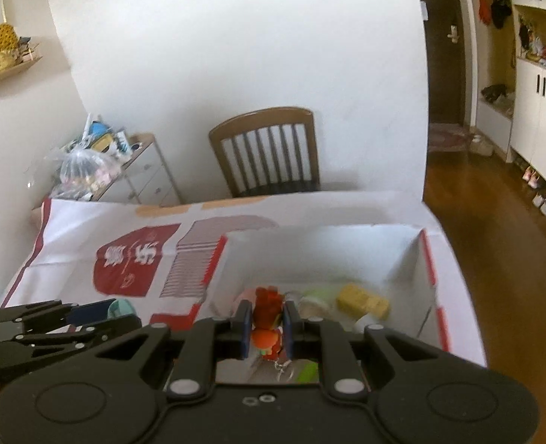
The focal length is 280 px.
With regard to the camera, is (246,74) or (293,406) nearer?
(293,406)

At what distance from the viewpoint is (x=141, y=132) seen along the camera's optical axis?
4.111ft

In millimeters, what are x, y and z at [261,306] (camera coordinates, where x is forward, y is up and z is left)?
(128, -40, 5)

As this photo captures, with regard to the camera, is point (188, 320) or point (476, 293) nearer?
point (188, 320)

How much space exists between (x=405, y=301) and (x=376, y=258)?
0.079 m

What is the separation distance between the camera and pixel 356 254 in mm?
380

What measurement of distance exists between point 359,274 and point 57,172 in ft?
3.787

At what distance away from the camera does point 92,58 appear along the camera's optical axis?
0.987 meters

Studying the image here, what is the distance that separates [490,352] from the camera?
2.778 feet

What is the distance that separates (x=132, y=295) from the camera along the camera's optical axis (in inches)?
19.28

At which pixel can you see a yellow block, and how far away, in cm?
(362, 300), 35.1 cm

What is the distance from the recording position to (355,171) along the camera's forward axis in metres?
1.294

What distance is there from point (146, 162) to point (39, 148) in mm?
536

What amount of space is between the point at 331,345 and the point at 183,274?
467 millimetres

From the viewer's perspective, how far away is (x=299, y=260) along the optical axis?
0.408 m

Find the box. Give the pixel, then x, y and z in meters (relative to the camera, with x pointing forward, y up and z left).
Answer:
[429,270], at (0.281, -0.053, -0.180)

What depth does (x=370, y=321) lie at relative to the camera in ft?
0.986

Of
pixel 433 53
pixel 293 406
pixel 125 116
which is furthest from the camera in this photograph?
pixel 433 53

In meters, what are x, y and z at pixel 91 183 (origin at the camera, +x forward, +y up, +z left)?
(0.897, 0.158, 0.689)
